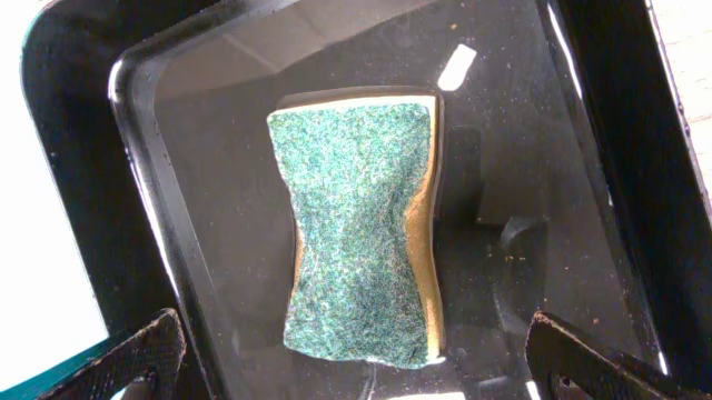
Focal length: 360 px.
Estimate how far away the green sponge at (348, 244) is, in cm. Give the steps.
Actual size ≈ 8.6 cm
Opposite edges: (348, 107), (348, 359)
Size in pixels = 359 − 107 = 252 px
Distance from the camera = focal length × actual size ÷ size in pixels = 360 × 8.6 ÷ 252 = 12.3 cm
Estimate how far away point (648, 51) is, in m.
0.088
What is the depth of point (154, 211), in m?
0.163
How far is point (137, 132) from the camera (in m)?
0.161
